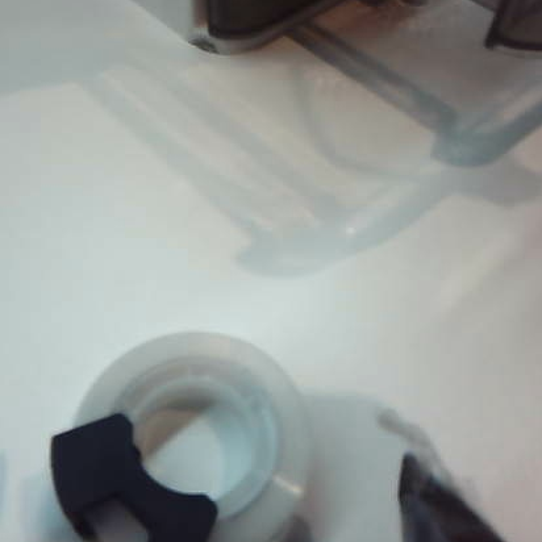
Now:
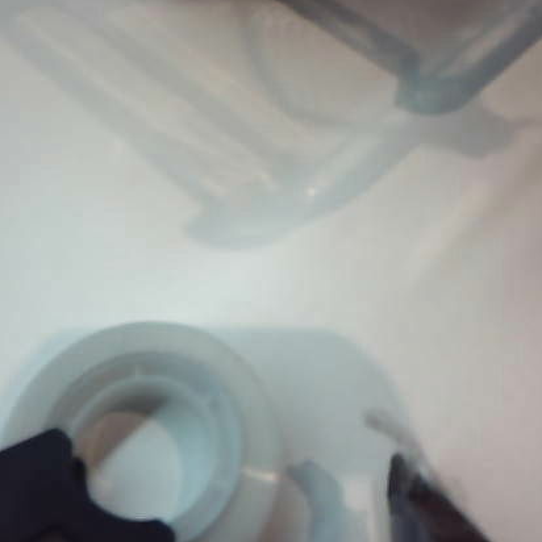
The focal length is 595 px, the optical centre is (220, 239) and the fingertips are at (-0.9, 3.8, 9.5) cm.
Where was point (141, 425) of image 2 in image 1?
[190, 422]
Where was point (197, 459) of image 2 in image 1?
[238, 452]
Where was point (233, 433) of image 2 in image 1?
[271, 430]
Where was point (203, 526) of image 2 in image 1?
[241, 506]
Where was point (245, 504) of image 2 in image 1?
[278, 491]
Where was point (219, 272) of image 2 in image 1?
[264, 296]
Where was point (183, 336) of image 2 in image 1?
[231, 345]
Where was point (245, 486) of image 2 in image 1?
[279, 476]
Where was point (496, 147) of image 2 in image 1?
[526, 198]
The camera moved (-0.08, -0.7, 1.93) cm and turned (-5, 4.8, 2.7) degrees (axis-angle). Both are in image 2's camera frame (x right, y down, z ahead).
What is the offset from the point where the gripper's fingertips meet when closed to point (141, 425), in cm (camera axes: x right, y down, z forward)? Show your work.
In image 1: (190, 422)
Lens distortion: small
With the camera's turn undone = (190, 422) rotated by (5, -4.8, -2.7) degrees = (148, 370)
Shift in y = 370 - 425 = -55 px
Pixels from centre = 370 - 239 = 131 px
Depth = (focal length * move down - pixels from centre * move ahead) / shift = (595 * (-0.7) - 131 * 1.93) / (-55) = (-416.5 - 252.83) / (-55) = -669.33 / (-55) = 12.2 cm
Right of the camera = (x - centre x) * depth / focal length = (141 - 220) * 12.2 / 595 = -1.6 cm
Down from the camera = (y - centre y) * depth / focal length = (425 - 239) * 12.2 / 595 = 3.8 cm
From the fingertips = (right, down, depth) - fingertips = (-1.6, 3.8, 12.2) - (-0.9, 3.8, 9.5) = (-0.7, 0.0, 2.7) cm
Between the fingers? no
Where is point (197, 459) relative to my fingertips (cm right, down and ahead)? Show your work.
In image 1: (238, 452)
Lens distortion: small
With the camera's turn undone = (238, 452) rotated by (5, -4.8, -2.7) degrees = (197, 395)
Shift in y = 395 - 459 = -64 px
Pixels from centre = 395 - 239 = 156 px
Depth = (focal length * move down - pixels from centre * move ahead) / shift = (595 * (-0.7) - 156 * 1.93) / (-64) = (-416.5 - 301.08) / (-64) = -717.58 / (-64) = 11.2 cm
Right of the camera = (x - centre x) * depth / focal length = (197 - 220) * 11.2 / 595 = -0.4 cm
Down from the camera = (y - centre y) * depth / focal length = (459 - 239) * 11.2 / 595 = 4.1 cm
From the fingertips = (right, down, depth) - fingertips = (-0.4, 4.1, 11.2) - (-0.9, 3.8, 9.5) = (0.5, 0.3, 1.7) cm
Between the fingers? maybe
